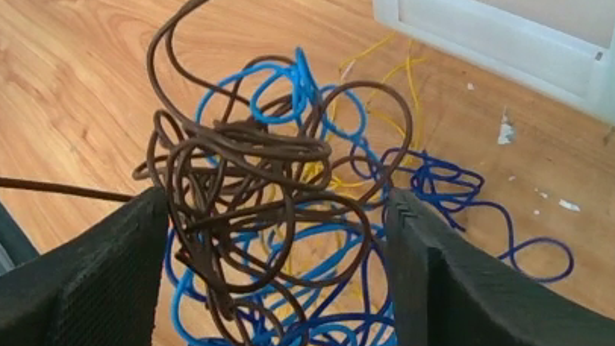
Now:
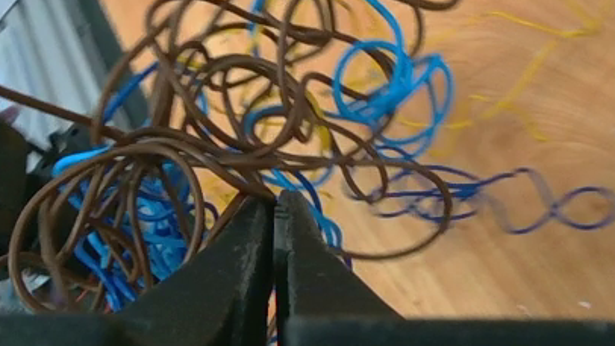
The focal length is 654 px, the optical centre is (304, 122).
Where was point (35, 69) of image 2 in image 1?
out of view
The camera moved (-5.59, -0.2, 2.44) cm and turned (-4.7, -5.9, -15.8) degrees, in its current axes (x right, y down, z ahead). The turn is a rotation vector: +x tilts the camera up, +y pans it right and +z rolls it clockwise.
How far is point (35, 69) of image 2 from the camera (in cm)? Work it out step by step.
Match in image 1: out of view, so can't triangulate
Depth by eye ~ 58.0 cm
